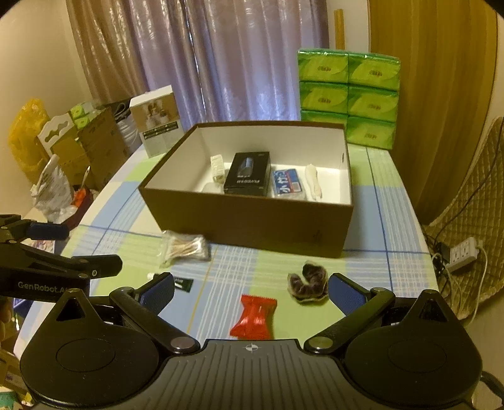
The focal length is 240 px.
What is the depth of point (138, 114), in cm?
56.3
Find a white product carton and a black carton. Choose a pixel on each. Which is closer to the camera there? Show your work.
White product carton: pixel (157, 118), depth ≈ 59.3 cm
Black carton: pixel (249, 173), depth ≈ 46.4 cm
Depths: 46.4 < 59.3
Closer to the camera: black carton
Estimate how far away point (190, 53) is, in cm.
117.7
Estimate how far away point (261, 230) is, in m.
0.35
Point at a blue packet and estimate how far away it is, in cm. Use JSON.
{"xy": [287, 182], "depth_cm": 45.1}
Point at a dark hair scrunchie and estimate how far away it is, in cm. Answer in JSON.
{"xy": [309, 284], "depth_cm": 30.6}
